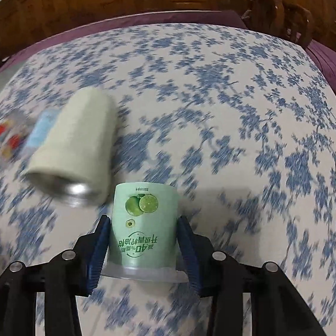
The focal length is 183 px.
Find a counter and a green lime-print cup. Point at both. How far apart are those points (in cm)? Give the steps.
Counter: at (248, 141), depth ≈ 20.6 cm
Green lime-print cup: at (145, 228), depth ≈ 10.5 cm
Difference in the image plane ≈ 15.5 cm
Depth difference = 20.6 - 10.5 = 10.1 cm
Total distance = √(difference in the image plane² + depth difference²) = √(15.5² + 10.1²) = 18.5 cm
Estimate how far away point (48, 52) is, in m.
0.490
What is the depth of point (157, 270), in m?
0.100
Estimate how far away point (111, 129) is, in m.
0.210
